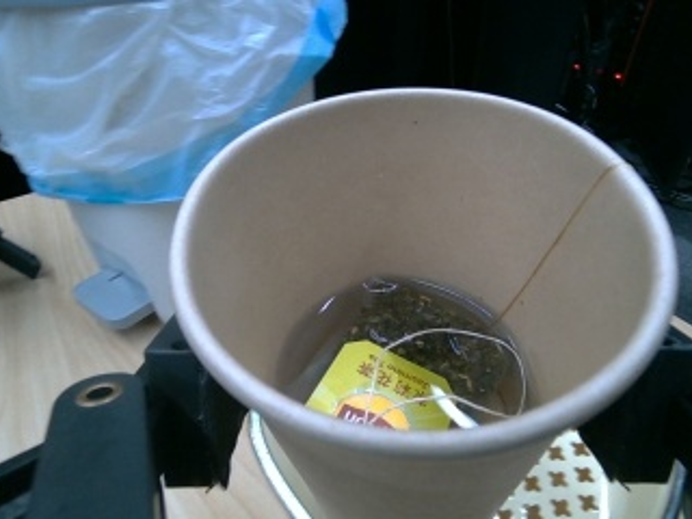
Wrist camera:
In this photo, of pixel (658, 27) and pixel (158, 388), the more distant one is pixel (658, 27).
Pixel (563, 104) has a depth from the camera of 173 cm.
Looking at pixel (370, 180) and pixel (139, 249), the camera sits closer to pixel (370, 180).
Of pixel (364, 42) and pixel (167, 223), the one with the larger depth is pixel (364, 42).
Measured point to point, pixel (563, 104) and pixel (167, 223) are 178 cm apart.
